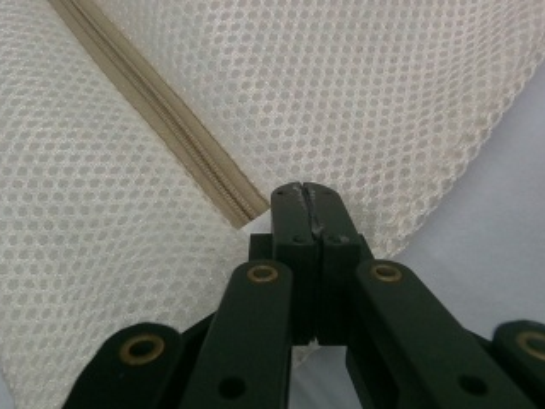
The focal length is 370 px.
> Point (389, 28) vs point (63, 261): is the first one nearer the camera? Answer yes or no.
No.
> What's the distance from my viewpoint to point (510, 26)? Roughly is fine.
Approx. 11 centimeters.
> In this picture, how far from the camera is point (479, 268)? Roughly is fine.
Approx. 10 centimeters.
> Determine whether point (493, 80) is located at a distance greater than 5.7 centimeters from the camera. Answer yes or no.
Yes.
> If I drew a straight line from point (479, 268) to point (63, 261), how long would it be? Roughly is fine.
Approx. 11 centimeters.
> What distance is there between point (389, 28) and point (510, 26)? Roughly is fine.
Approx. 4 centimeters.
